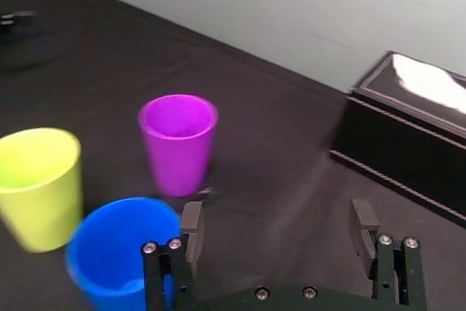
Q1. Length of the purple cup at pixel <178, 123> (longest side)?
[A] 9.4 cm
[B] 18.0 cm
[C] 4.9 cm
[D] 2.6 cm
A1. A

Q2. the purple cup at pixel <178, 123> how wide
[A] 5.9 cm
[B] 0.9 cm
[C] 1.7 cm
[D] 3.1 cm
A2. A

Q3. How far away does the yellow-green cup at pixel <27, 173> sit from the point where this was shot?
[A] 28.0 cm
[B] 15.9 cm
[C] 49.3 cm
A3. A

Q4. Could you tell me how far apart the purple cup at pixel <178, 123> and the yellow-green cup at pixel <27, 173> really are?
[A] 13.3 cm
[B] 21.3 cm
A4. A

